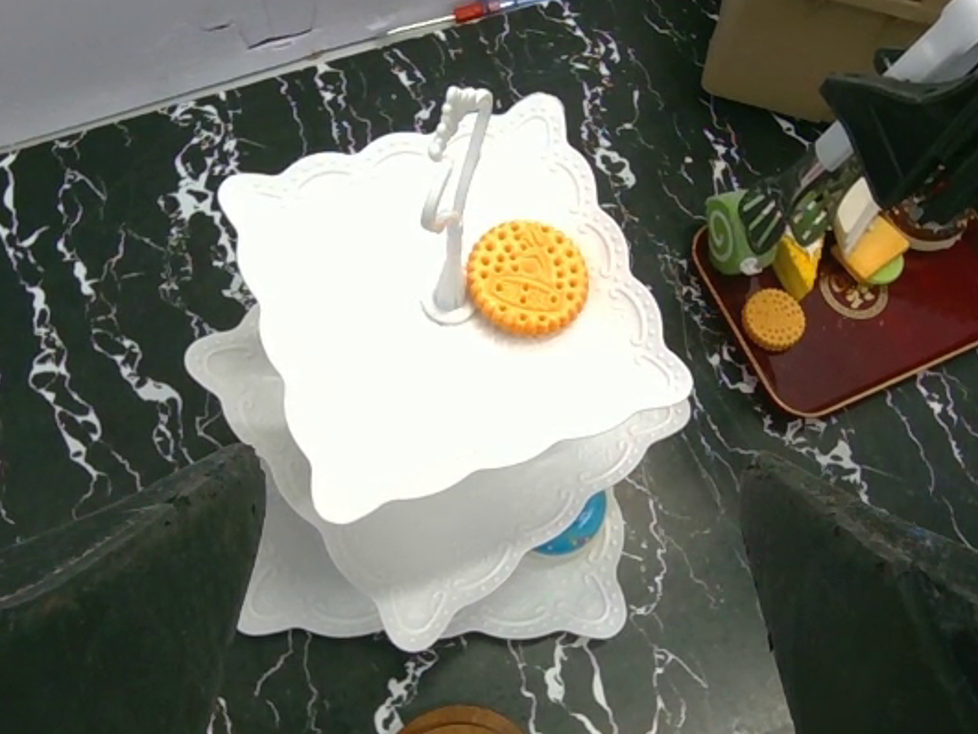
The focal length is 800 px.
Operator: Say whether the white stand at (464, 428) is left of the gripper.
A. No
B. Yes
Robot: B
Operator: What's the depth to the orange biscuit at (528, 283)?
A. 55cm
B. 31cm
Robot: B
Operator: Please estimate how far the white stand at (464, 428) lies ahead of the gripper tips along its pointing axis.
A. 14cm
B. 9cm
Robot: B
